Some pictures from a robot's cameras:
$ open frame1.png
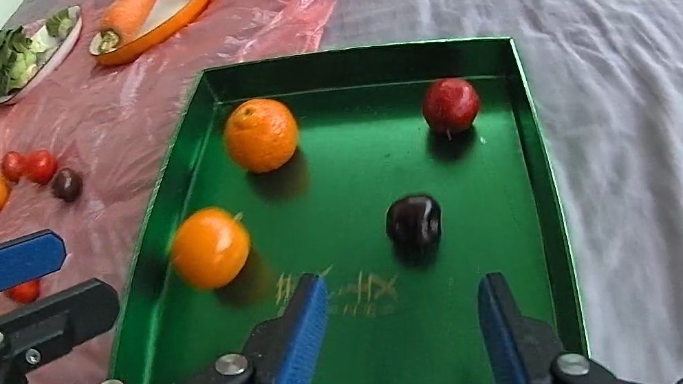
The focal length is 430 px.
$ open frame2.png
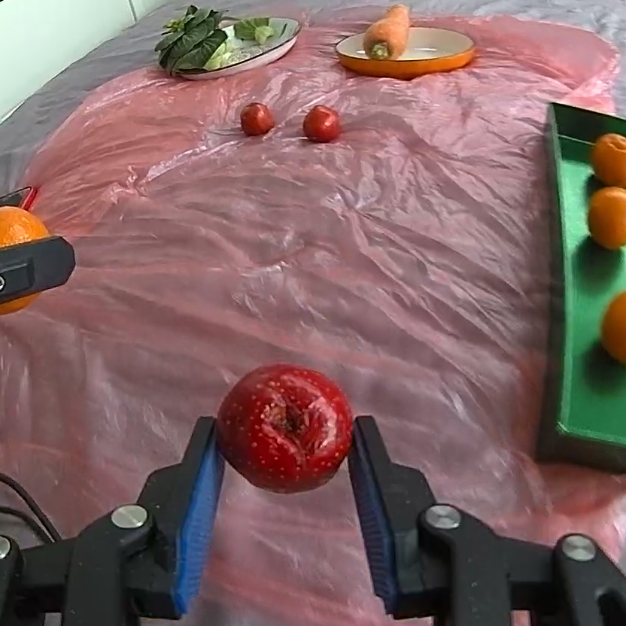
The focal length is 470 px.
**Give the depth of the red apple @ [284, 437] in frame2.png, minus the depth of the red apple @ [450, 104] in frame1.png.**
-5.5 inches

